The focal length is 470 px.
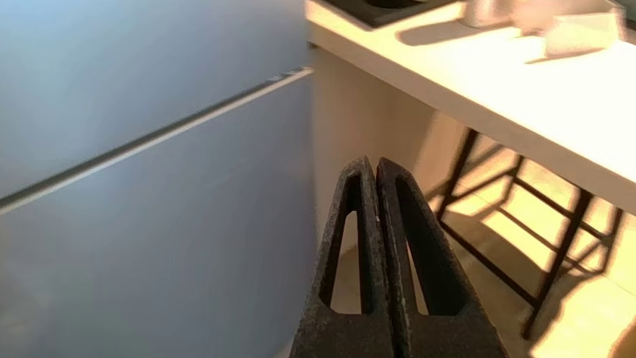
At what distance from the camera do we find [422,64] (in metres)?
0.690

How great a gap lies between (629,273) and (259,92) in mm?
1392

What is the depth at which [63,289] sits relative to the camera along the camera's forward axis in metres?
0.692

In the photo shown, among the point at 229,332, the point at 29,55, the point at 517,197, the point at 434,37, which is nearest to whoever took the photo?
the point at 29,55

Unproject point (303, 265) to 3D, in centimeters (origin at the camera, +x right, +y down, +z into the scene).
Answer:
(-3.4, 21.5, 113.2)

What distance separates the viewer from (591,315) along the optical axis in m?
1.365

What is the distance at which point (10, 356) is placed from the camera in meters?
0.684

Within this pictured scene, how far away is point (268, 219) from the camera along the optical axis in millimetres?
954

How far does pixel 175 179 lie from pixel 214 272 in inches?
9.93

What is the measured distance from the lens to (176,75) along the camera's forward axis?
0.654 metres

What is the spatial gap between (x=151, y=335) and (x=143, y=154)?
38.9 centimetres

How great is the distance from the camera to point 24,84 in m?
0.526

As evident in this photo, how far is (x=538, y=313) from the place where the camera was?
1275 mm

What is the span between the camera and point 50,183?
1.998ft

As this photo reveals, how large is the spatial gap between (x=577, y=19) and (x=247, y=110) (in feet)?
1.736

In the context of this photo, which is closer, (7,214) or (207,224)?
(7,214)

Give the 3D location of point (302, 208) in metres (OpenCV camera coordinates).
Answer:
(-0.033, 0.067, 1.027)

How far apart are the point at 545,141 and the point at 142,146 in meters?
0.546

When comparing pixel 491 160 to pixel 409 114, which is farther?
pixel 491 160

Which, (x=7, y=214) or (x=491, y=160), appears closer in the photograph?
(x=7, y=214)

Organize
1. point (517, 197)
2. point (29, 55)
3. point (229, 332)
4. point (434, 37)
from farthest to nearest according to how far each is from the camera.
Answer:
point (517, 197), point (229, 332), point (434, 37), point (29, 55)

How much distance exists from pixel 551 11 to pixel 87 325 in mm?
910

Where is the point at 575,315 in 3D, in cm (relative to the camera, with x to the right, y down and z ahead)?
(79.6, 42.1, 137.2)
